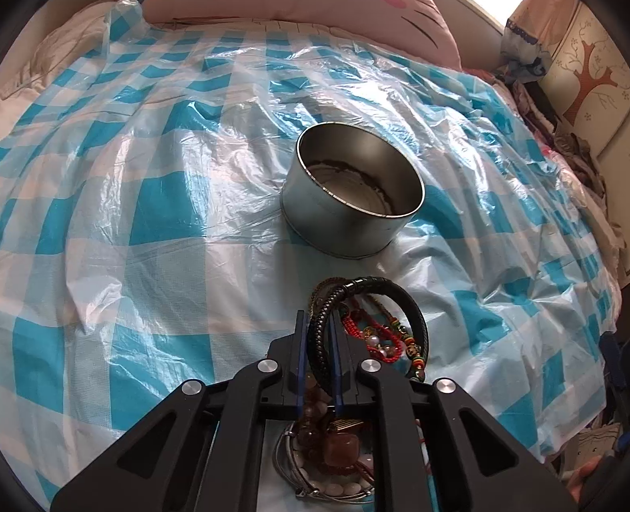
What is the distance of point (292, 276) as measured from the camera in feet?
0.497

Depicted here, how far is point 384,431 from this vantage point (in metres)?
0.049

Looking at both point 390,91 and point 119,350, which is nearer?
point 119,350

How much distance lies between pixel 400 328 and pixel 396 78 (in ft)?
1.813

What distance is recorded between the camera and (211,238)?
14.3 centimetres

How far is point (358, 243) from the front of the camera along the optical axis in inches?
6.28

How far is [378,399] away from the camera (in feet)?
0.204

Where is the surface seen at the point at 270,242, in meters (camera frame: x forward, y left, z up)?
(0.159, 0.029, 0.009)

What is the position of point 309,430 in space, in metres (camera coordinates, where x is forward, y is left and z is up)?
(0.092, 0.002, -0.079)

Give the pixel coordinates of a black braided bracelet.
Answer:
[347,311]

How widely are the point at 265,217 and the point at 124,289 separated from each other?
105 millimetres

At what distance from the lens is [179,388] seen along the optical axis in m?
0.062

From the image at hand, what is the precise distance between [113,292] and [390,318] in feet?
0.545

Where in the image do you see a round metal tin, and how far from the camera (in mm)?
(352,195), 202 mm

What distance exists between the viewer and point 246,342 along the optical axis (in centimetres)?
12.2

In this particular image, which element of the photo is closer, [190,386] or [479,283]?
[190,386]

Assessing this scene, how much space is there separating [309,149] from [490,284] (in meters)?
0.210

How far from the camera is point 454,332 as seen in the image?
14.8 cm

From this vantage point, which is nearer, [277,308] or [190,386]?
[190,386]
